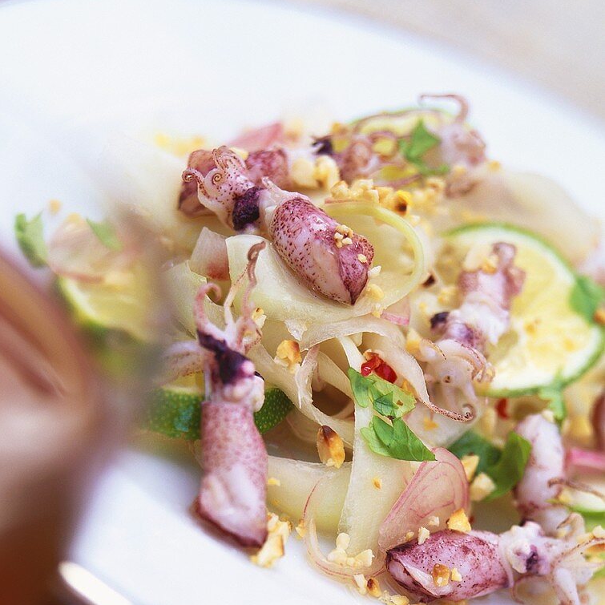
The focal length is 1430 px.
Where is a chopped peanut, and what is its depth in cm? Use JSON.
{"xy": [272, 542], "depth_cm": 30.9}
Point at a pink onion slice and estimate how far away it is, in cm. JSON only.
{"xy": [427, 499], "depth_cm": 33.6}
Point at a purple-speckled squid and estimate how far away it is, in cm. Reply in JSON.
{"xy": [232, 421], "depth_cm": 31.3}
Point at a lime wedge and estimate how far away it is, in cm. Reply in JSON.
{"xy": [535, 316], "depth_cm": 39.7}
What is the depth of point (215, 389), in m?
0.315
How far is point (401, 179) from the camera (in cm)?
39.5
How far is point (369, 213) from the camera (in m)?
0.353
